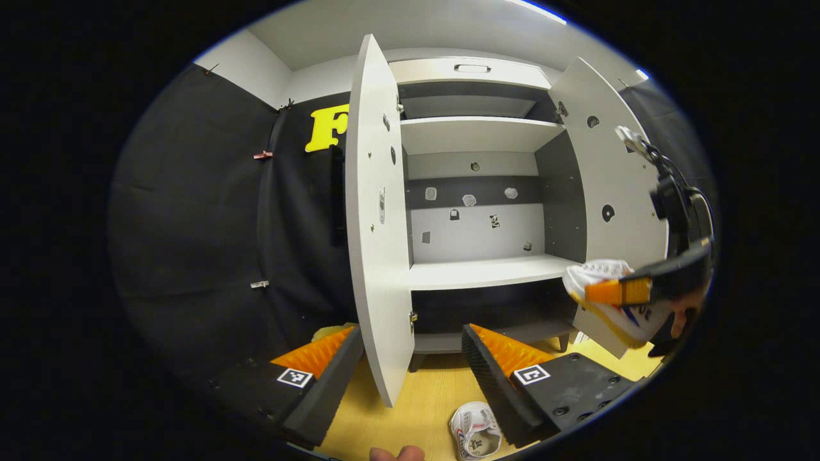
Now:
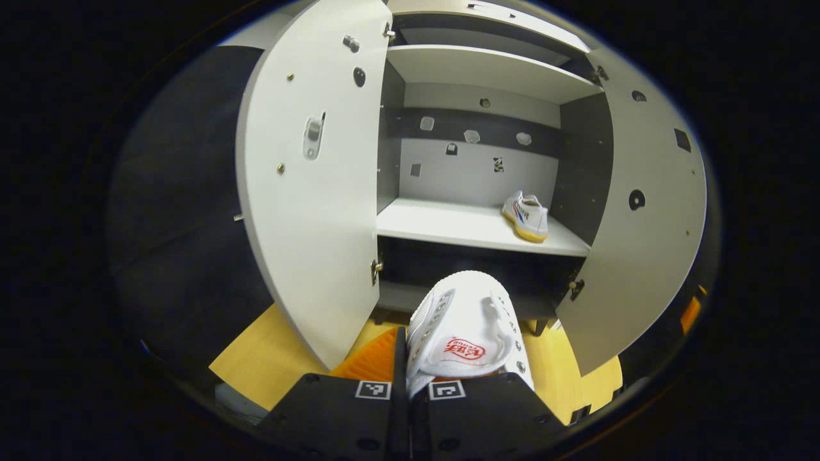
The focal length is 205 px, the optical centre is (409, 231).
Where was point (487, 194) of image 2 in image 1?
[490, 248]
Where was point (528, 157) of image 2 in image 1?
[518, 208]
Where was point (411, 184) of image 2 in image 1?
[424, 250]
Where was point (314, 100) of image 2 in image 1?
[379, 174]
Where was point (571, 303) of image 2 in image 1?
[584, 312]
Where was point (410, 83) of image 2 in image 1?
[411, 156]
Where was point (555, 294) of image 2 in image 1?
[566, 313]
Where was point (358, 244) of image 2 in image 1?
[402, 298]
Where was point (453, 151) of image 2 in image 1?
[456, 216]
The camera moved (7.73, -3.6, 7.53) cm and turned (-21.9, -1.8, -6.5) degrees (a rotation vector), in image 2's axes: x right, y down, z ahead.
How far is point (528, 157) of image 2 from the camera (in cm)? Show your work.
In image 1: (518, 208)
Lens distortion: too large to triangulate
Depth ≈ 51.2 cm
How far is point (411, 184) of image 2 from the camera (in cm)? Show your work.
In image 1: (424, 250)
Lens distortion: too large to triangulate
Depth ≈ 62.7 cm
